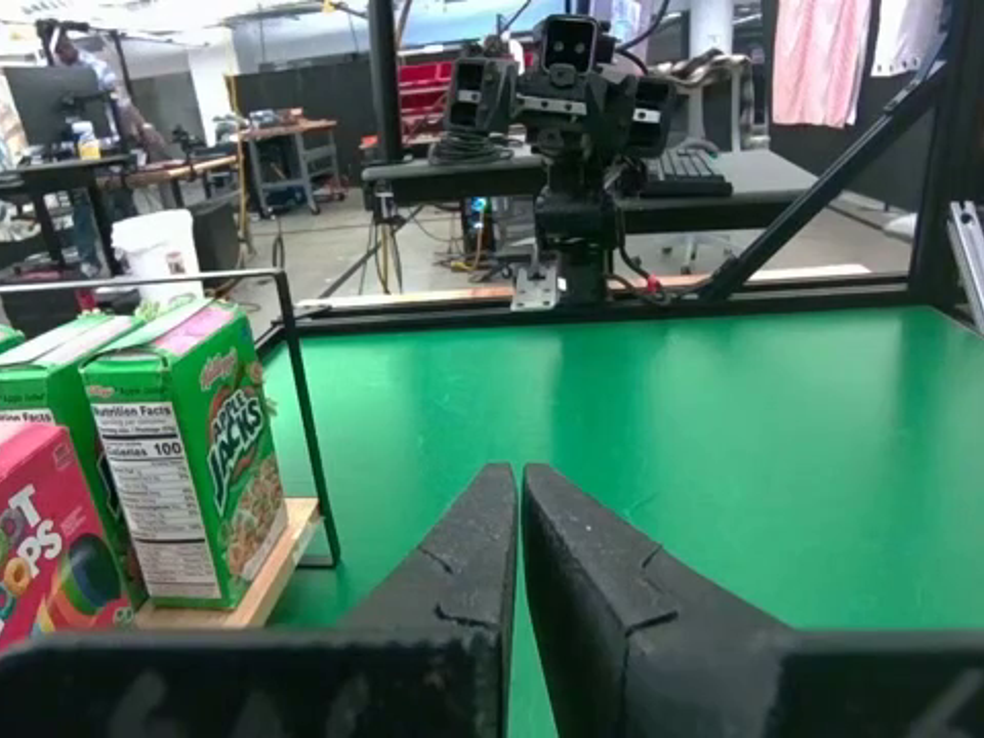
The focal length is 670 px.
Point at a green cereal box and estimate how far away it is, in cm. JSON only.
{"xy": [175, 378], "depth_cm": 25.8}
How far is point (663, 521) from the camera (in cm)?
40.2
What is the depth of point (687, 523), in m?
0.40
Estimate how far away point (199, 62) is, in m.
5.13
